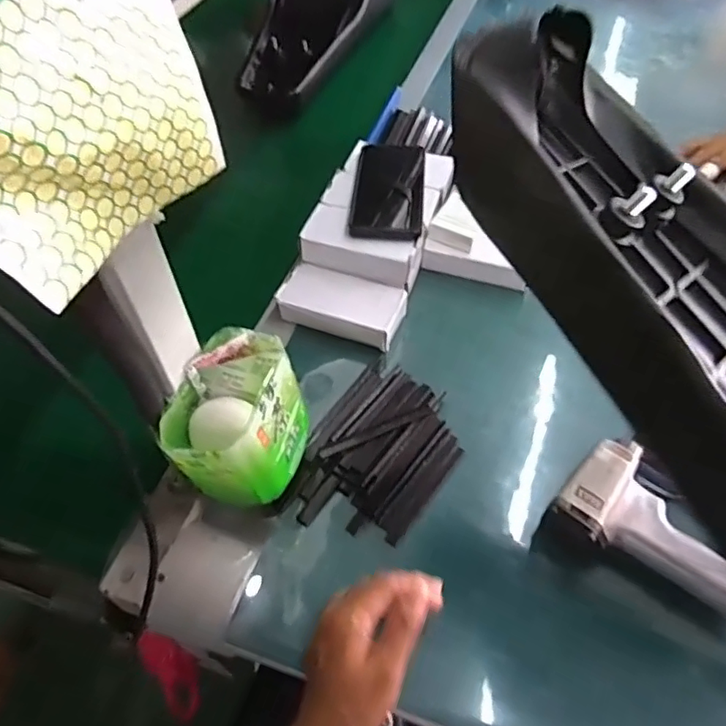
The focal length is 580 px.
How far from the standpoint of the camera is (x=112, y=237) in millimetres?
304

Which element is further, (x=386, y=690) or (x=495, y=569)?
(x=495, y=569)

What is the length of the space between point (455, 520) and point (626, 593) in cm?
15.5

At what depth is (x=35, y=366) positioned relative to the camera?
35.36 inches

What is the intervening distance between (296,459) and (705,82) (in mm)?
964

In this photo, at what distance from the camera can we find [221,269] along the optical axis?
111.7 cm

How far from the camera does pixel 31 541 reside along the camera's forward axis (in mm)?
919

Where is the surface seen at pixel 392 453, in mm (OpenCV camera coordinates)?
(27, 81, 511)

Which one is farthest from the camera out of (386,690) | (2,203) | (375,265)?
(375,265)

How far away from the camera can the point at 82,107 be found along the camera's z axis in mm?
262

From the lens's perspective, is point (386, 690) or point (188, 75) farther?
point (386, 690)

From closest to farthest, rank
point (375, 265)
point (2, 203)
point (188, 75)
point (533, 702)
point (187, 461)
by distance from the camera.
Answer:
point (2, 203)
point (188, 75)
point (187, 461)
point (533, 702)
point (375, 265)

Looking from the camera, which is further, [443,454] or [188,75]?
[443,454]

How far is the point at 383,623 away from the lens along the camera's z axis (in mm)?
375

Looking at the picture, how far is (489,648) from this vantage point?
50.9cm

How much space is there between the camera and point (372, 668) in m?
0.356

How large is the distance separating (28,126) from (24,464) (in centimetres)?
81.7

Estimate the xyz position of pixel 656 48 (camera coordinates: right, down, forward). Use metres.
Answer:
(0.517, -0.551, 1.031)

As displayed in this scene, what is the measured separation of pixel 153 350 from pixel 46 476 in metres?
0.690

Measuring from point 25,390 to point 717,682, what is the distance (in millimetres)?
938

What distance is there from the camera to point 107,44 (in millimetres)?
265

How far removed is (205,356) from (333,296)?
8.62 inches

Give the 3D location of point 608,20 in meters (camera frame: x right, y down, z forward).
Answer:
(0.472, -0.656, 1.128)
